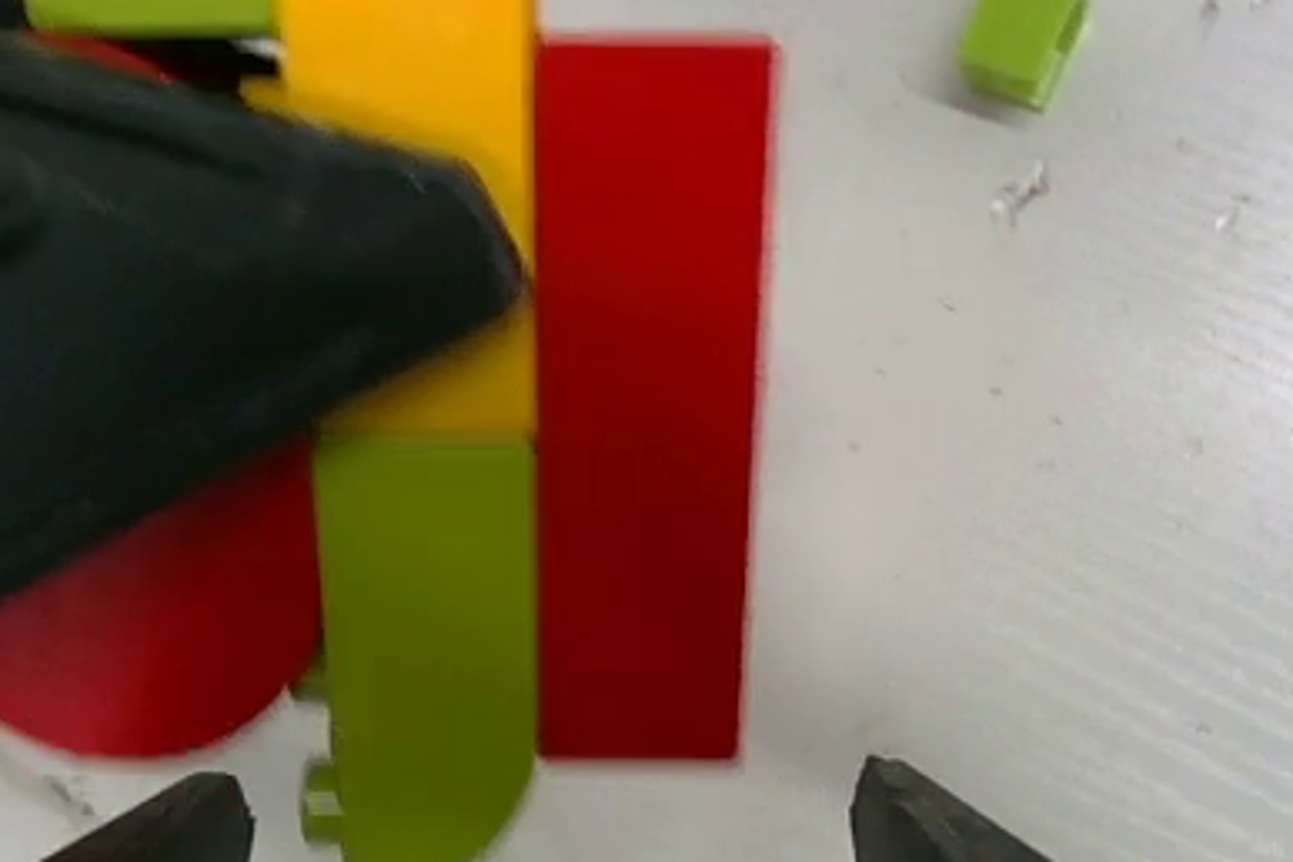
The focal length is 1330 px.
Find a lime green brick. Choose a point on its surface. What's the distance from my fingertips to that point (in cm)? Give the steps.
Where the fingertips would meet: at (547, 795), depth ≈ 14.9 cm
Lime green brick: at (1014, 48), depth ≈ 18.5 cm
Ahead = object depth − fingertip depth = 18.5 − 14.9 = 3.6 cm
Right of the fingertips ≈ 6.4 cm
Down from the fingertips ≈ -10.0 cm
Straight-line distance = √(ahead² + right² + down²) = √(3.6² + 6.4² + (-10.0)²) = 12.4 cm
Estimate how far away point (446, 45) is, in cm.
10.2
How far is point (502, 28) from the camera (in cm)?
10.1
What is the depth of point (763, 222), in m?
0.108
